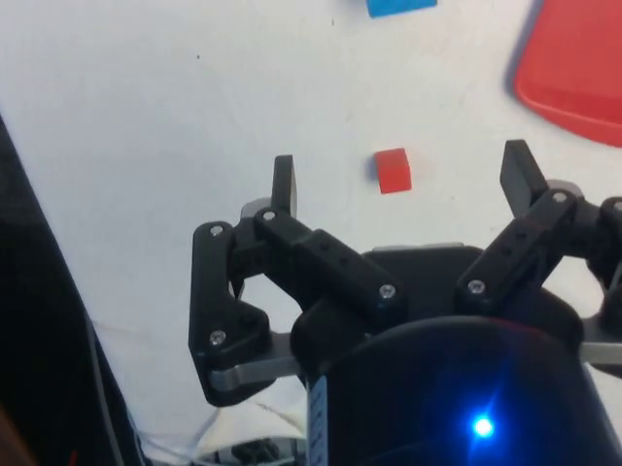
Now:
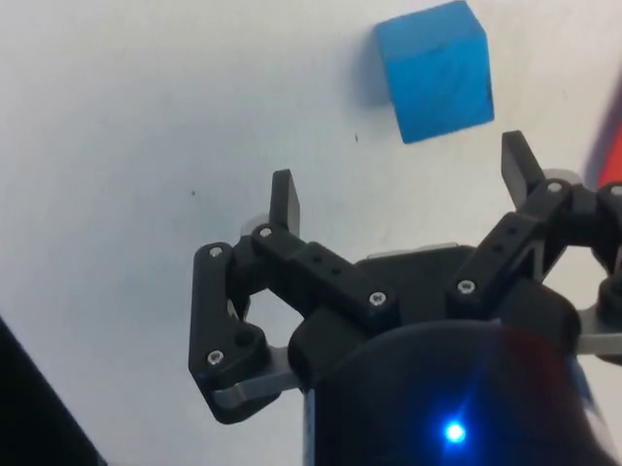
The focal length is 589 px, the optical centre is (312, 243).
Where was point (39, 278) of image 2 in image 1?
[58, 123]
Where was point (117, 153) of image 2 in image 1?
[141, 14]
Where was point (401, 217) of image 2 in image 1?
[362, 101]
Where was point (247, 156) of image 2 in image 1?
[246, 30]
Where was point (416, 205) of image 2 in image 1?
[375, 91]
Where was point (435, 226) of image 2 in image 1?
[388, 112]
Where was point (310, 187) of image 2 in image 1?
[293, 65]
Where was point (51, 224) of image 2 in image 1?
[77, 73]
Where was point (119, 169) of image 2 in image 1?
[141, 28]
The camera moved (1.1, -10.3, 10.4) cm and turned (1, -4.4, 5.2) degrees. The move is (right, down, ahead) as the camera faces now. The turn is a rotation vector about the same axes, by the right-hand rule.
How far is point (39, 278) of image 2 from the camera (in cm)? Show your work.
In image 1: (58, 123)
Lens distortion: small
With the camera's turn undone = (58, 123) rotated by (-1, 4.4, -5.2) degrees = (102, 158)
Shift in y = 158 - 278 = -120 px
Pixels from centre = 158 - 243 = -85 px
Depth = (focal length * move down - pixels from centre * move ahead) / shift = (589 * (-10.3) - (-85) * 10.4) / (-120) = (-6066.7 - (-884)) / (-120) = -5182.7 / (-120) = 43.2 cm
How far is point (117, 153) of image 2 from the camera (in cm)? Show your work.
In image 1: (141, 14)
Lens distortion: small
With the camera's turn undone = (141, 14) rotated by (-1, 4.4, -5.2) degrees = (171, 44)
Shift in y = 44 - 153 = -109 px
Pixels from centre = 44 - 243 = -199 px
Depth = (focal length * move down - pixels from centre * move ahead) / shift = (589 * (-10.3) - (-199) * 10.4) / (-109) = (-6066.7 - (-2069.6)) / (-109) = -3997.1 / (-109) = 36.7 cm
